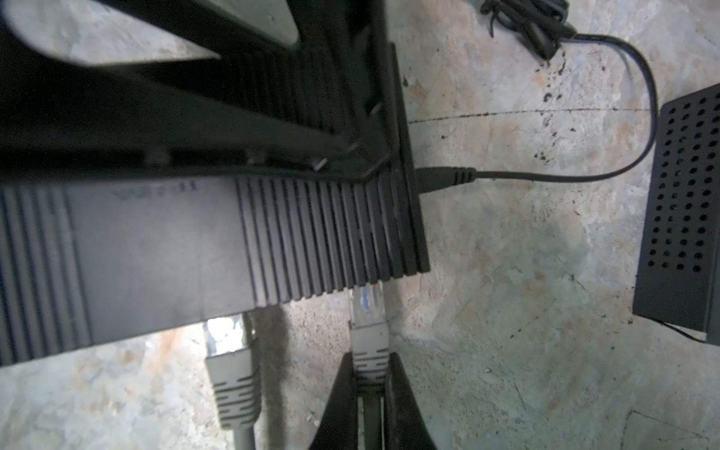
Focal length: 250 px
Looking through the camera, the switch near (195, 249) is about 2.6 inches away.
The camera sees point (315, 422) at a depth of 3.8 inches.
From the switch near (195, 249) to the plug near (368, 335) it is 2.2 inches.
Looking through the camera, the plug near (368, 335) is about 3.3 inches away.
Looking through the camera, point (668, 273) is about 4.4 inches away.
